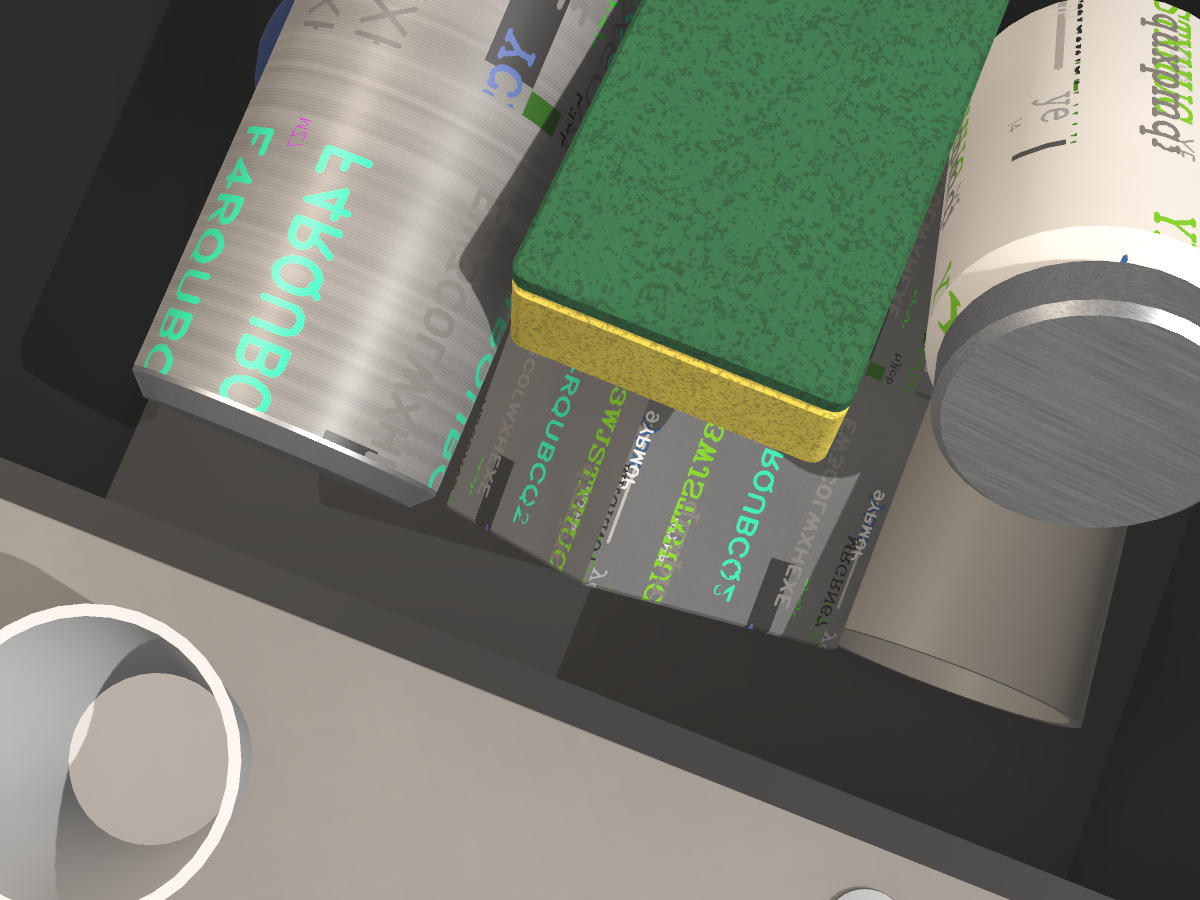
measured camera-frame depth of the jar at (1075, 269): 12.8 inches
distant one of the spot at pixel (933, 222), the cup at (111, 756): the cup at (111, 756)
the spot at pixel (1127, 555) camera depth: 19.8 inches
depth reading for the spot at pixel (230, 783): 16.5 inches
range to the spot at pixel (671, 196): 13.1 inches
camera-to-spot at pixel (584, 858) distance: 19.3 inches
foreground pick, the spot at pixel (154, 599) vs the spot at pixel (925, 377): the spot at pixel (925, 377)
